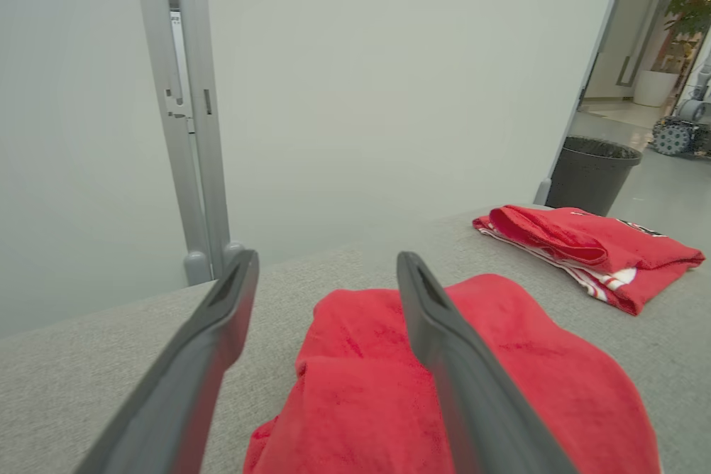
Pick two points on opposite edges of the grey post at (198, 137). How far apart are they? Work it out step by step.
Real size ≈ 7.9 cm
Endpoints: (166, 142), (219, 134)
Size in pixels = √((219 − 166)² + (142 − 134)²) = 54 px
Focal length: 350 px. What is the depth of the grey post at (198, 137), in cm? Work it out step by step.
Distance = focal length × real size / size in pixels = 350 × 7.9 / 54 = 51.2 cm
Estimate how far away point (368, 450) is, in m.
0.121
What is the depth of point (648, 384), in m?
0.254
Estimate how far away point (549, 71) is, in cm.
82.4
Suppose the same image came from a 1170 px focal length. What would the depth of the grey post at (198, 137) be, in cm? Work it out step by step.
Distance = focal length × real size / size in pixels = 1170 × 7.9 / 54 = 171.2 cm
